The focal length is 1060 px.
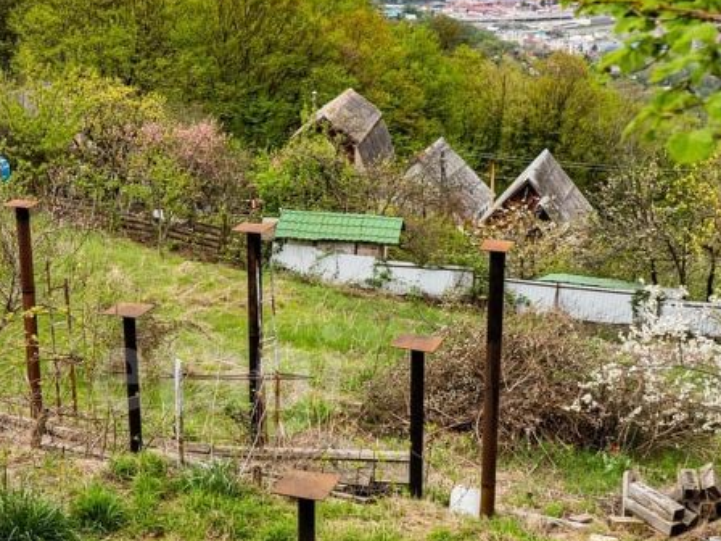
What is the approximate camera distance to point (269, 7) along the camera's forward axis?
118 feet

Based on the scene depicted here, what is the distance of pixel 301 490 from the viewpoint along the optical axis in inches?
217

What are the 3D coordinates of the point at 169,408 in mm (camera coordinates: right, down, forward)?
(-2103, 1515, 11459)

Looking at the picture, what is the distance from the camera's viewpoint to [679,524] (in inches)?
346

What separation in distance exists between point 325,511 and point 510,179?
41.7 metres

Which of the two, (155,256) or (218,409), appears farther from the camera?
(155,256)

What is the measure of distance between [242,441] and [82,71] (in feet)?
68.4

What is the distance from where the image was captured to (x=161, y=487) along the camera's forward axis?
7109 mm

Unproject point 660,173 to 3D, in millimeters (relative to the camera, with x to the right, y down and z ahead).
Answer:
(7572, -2425, 28646)

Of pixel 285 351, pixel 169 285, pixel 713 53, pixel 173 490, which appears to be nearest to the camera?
pixel 713 53

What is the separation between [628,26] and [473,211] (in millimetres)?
31325

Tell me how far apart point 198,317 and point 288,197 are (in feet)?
32.4

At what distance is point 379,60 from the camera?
44.3 metres

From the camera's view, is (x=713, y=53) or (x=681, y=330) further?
(x=681, y=330)

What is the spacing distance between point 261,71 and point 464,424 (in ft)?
83.4

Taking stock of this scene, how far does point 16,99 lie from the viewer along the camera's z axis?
22.6 m

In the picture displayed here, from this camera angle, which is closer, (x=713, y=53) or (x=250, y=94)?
(x=713, y=53)

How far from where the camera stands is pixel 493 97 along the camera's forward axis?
164 feet

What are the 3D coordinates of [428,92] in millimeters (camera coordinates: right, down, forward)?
(2906, -7823, 48592)

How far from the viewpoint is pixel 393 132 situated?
45.0m

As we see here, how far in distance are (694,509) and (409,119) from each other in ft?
121

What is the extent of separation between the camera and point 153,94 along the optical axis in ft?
89.1

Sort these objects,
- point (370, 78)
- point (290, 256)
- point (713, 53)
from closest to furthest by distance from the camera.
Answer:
point (713, 53), point (290, 256), point (370, 78)
